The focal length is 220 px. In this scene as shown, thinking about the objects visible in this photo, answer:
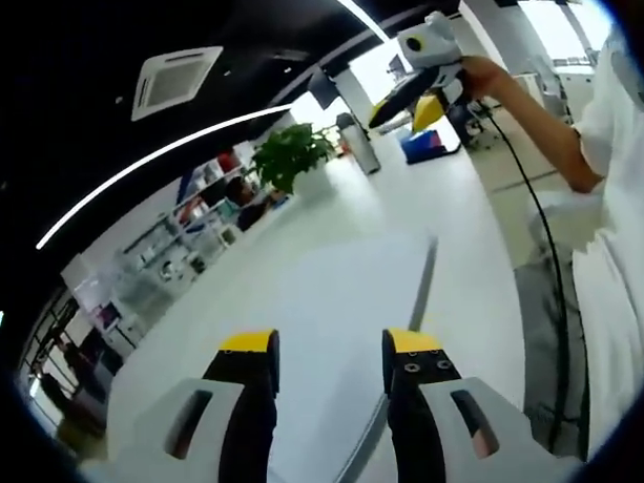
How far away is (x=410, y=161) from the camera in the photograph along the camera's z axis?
0.579 metres

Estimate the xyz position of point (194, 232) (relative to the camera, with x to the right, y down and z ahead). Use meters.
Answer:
(-2.990, -0.200, 4.618)

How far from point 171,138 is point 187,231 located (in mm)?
2195

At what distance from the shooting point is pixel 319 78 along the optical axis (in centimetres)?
172.6

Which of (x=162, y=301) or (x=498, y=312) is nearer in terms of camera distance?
(x=498, y=312)

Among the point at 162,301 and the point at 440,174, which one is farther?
the point at 162,301

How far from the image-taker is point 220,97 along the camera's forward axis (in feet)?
10.477

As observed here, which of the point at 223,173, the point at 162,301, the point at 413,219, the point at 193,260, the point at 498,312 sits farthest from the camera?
the point at 223,173

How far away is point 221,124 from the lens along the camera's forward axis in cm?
417.4

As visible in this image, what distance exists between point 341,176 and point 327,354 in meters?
0.925

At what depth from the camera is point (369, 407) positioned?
0.131m

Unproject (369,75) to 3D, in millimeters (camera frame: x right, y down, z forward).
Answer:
(1068, -3849, 4000)

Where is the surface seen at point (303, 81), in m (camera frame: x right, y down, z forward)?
(-0.507, -4.041, 4.549)

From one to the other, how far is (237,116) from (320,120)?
214.4 cm

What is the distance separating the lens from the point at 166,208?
430.2 cm

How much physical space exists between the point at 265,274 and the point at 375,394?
1.331 ft

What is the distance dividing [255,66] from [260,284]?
4.188 meters

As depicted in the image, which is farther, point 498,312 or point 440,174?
point 440,174

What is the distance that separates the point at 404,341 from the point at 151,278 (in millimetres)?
1676

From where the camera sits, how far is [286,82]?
4.352m

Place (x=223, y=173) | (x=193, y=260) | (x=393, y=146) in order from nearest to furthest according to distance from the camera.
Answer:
1. (x=393, y=146)
2. (x=193, y=260)
3. (x=223, y=173)

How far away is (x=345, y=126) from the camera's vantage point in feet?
2.232

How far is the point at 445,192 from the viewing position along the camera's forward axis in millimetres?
338
